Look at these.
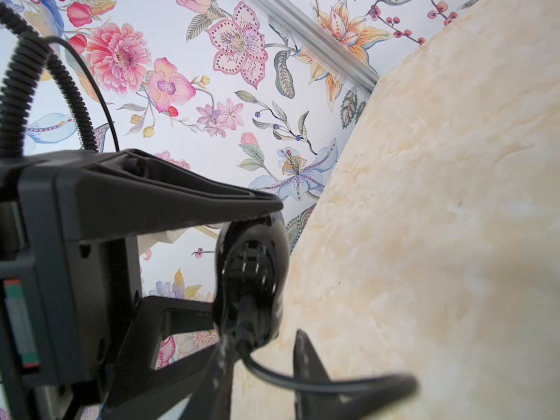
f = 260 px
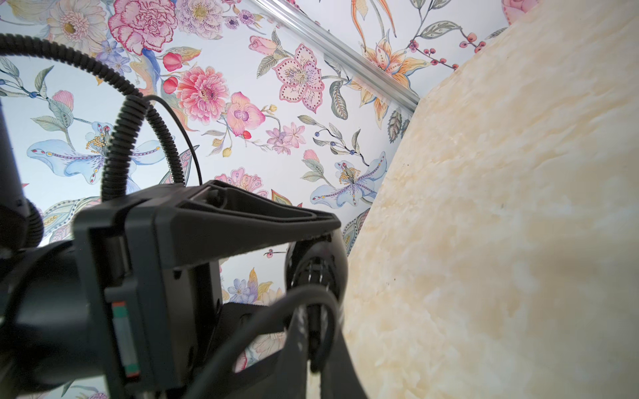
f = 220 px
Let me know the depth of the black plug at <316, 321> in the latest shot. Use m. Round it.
0.09 m
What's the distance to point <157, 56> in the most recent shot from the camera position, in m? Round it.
0.52 m
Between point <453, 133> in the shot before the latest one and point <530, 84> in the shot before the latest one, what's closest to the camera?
point <530, 84> in the shot before the latest one
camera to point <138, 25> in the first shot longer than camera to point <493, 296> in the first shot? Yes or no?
yes
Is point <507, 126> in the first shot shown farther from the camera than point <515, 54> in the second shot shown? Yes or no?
no
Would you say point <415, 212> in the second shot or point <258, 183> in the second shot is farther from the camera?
point <258, 183> in the second shot
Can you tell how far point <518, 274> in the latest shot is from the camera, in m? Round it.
0.18 m
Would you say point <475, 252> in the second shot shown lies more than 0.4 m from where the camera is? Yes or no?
no
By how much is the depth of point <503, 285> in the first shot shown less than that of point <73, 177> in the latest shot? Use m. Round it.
0.28 m
